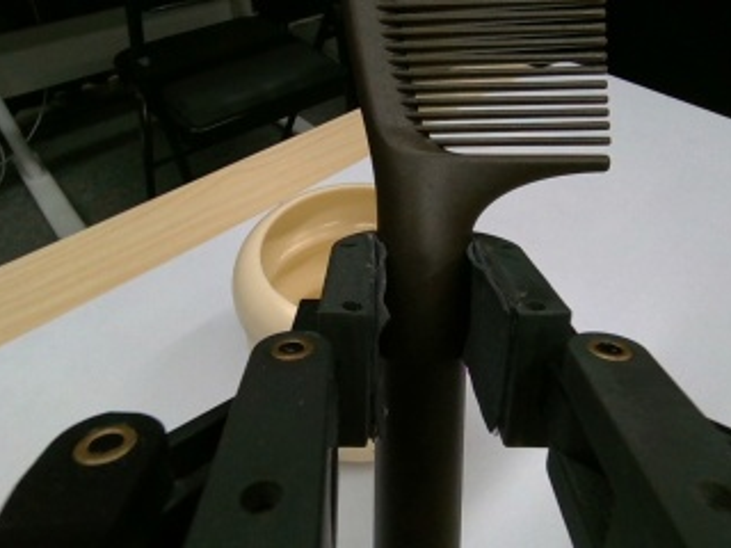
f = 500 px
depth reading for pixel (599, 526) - 6 cm.
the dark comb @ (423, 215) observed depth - 10 cm.
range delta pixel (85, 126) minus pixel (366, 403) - 166 cm.
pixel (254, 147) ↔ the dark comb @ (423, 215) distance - 165 cm.
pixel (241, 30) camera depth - 119 cm.
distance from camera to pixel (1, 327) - 33 cm.
